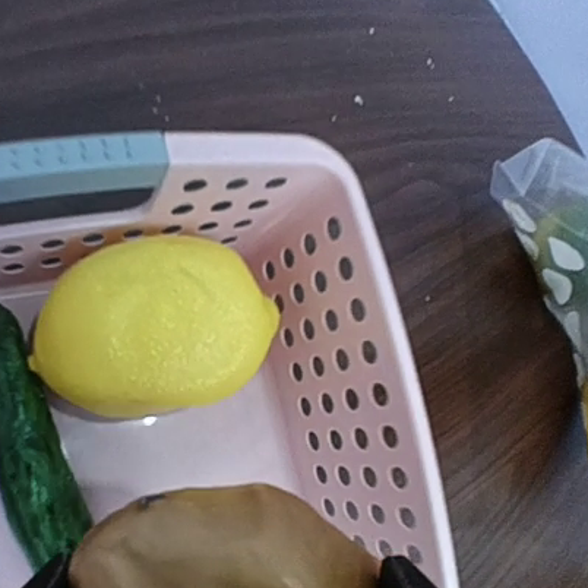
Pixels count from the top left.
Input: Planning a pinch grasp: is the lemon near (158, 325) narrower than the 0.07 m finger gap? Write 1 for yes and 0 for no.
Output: 1
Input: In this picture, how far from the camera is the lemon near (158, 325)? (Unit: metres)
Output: 0.149 m
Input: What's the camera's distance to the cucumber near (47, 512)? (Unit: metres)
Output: 0.150 m
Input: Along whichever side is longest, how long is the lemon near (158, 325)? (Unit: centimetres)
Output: 8.3 cm
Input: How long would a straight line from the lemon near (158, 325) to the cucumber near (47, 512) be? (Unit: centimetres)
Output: 7.4 cm
